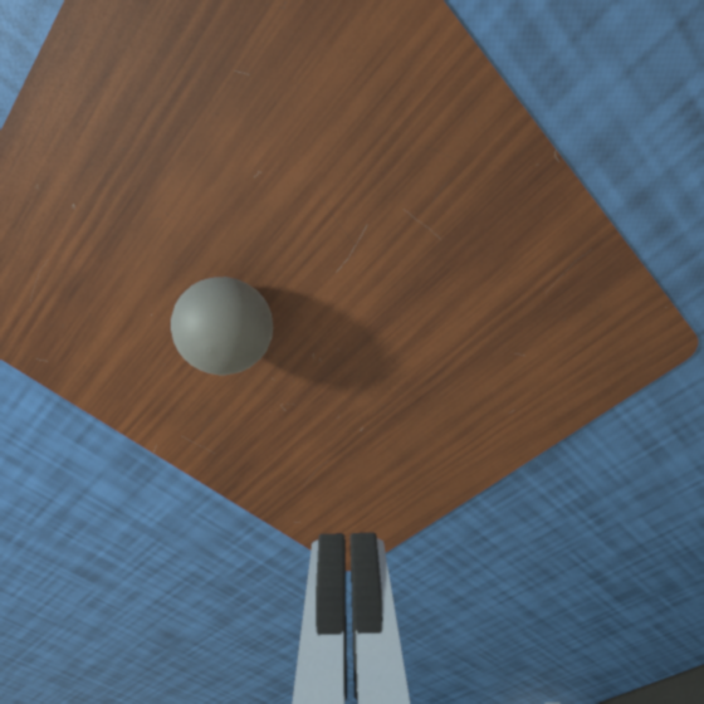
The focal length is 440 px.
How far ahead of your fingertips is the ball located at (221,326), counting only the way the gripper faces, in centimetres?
Approx. 8.8 centimetres.
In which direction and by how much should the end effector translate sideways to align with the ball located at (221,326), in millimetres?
Best guess: 48 millimetres to the left.
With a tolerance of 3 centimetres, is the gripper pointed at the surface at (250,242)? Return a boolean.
False
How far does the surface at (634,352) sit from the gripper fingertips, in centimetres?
The gap is 19.0 centimetres.
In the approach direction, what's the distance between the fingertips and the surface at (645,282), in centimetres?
Looks like 12.0 centimetres.
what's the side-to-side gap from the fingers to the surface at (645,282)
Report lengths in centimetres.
13.9 centimetres to the right or so.
